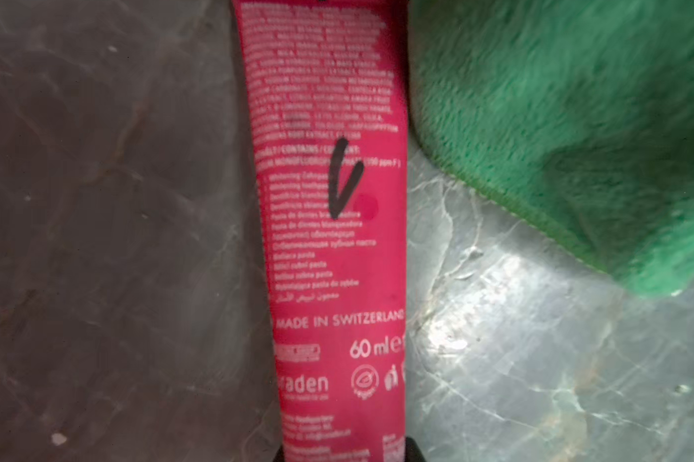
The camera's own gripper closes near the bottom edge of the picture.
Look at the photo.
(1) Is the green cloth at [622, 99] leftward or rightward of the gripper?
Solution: right
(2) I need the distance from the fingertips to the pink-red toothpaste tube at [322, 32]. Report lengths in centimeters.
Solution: 10.5 centimetres
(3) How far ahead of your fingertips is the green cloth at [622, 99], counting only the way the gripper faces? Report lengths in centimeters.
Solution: 0.8 centimetres
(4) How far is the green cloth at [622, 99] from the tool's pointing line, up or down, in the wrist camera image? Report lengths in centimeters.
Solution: up by 8.6 centimetres
